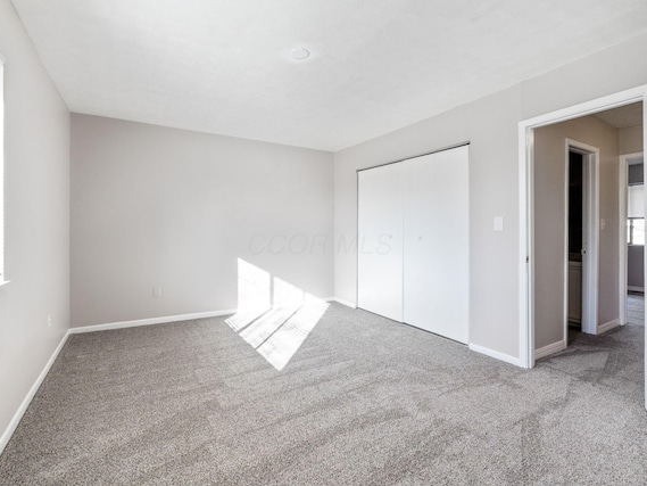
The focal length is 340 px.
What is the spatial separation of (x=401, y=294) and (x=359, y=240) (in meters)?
1.12

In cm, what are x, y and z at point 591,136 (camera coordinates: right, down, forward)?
(296, -118, 376)

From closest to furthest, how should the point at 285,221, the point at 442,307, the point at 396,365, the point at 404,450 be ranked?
the point at 404,450 → the point at 396,365 → the point at 442,307 → the point at 285,221

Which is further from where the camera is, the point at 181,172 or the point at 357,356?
the point at 181,172

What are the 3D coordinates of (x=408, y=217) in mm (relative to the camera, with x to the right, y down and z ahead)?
(1056, -310, 4209)

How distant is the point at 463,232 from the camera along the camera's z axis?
3534mm

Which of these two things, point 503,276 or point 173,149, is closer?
point 503,276

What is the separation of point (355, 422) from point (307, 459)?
0.43 metres

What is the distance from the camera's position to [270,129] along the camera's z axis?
4.31m

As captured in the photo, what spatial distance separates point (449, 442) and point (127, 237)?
3911mm

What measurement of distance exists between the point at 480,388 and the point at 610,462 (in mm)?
846

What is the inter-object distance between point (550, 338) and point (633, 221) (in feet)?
17.4

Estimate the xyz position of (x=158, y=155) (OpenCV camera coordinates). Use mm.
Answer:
(-2052, -1088, 4178)

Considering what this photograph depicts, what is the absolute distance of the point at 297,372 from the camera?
281cm

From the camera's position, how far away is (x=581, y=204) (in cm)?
429

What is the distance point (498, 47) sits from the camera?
2.39 meters

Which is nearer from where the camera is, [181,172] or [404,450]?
[404,450]

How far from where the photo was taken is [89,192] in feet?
12.5

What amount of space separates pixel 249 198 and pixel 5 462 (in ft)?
11.8

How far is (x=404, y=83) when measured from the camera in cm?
297

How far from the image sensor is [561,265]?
3.45 m

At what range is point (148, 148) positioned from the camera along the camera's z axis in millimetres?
4119

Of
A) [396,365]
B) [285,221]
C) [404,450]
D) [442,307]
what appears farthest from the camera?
[285,221]
